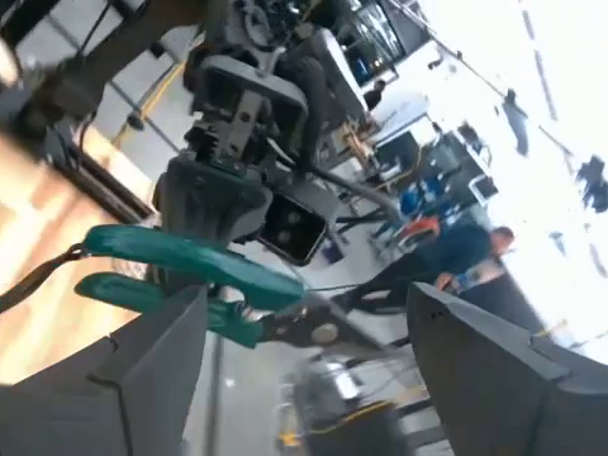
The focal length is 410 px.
The point at <573, 22> — depth?
Approximately 4.18 meters.
What's the front-to-back distance from the point at <27, 260> to the point at <418, 91>, relative to the camera?
4.98 meters, approximately.
What depth does the camera see the shears at pixel <198, 269> at?
About 0.17 meters.
